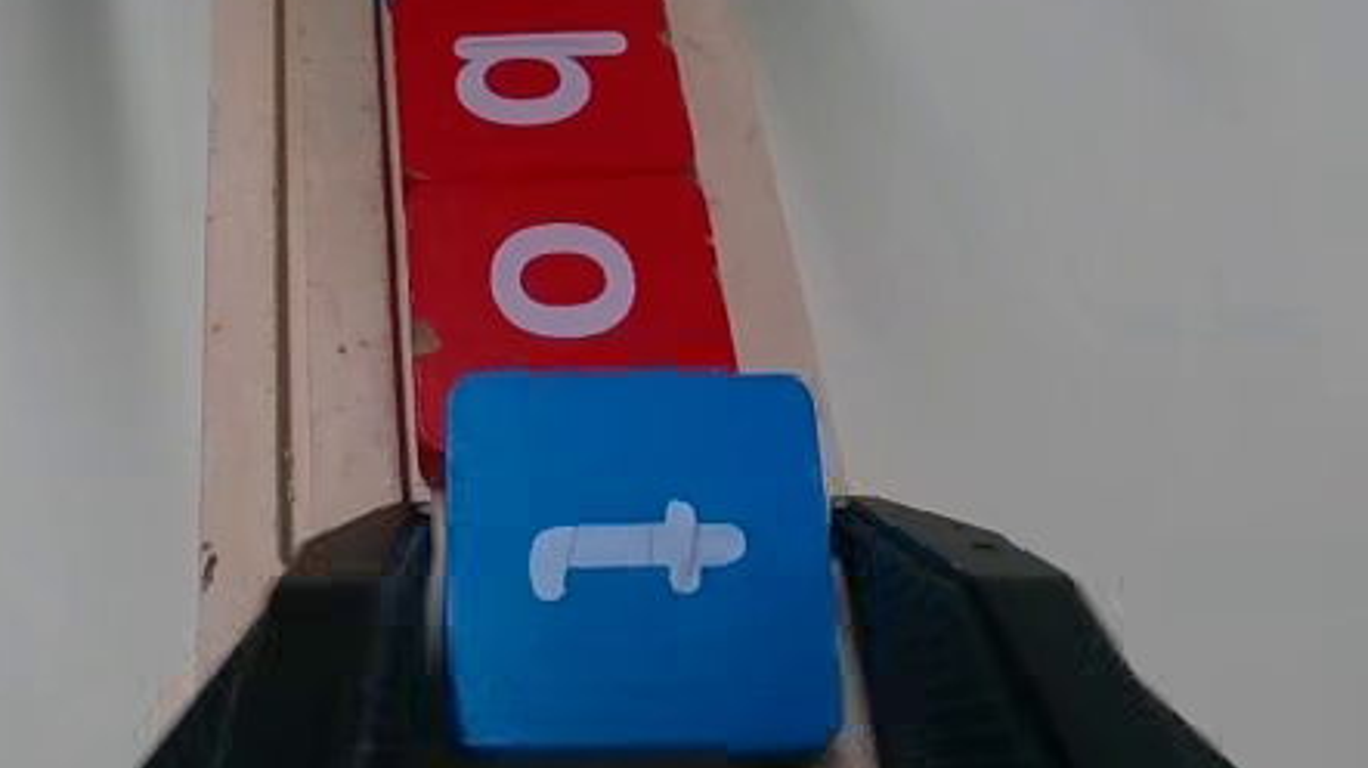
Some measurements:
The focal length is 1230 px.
Q: 1.7 cm: is the blue tile at pixel <670, 627> wider than that?
A: Yes.
Q: Quick one: depth of the blue tile at pixel <670, 627>? Report lengths in centimetres. Leave out the unit.
A: 9.6
